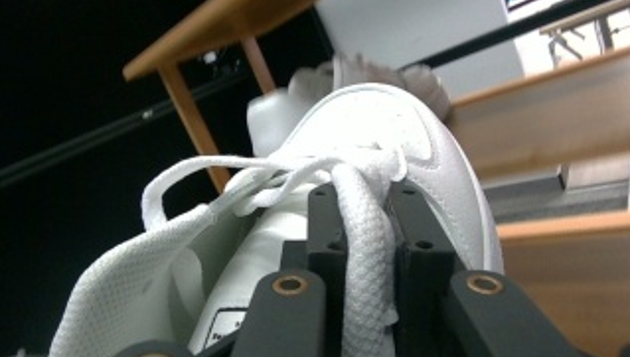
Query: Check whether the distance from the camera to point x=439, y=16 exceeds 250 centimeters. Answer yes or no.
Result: no
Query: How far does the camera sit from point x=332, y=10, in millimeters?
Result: Maybe 2009 millimeters.
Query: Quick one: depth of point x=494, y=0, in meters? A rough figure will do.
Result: 1.67 meters, roughly.
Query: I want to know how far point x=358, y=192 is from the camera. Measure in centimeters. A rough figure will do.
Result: Its depth is about 10 centimeters.
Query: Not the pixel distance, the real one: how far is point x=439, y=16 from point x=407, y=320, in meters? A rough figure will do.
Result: Roughly 1.92 meters.
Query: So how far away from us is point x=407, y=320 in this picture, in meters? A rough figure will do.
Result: Approximately 0.08 meters.
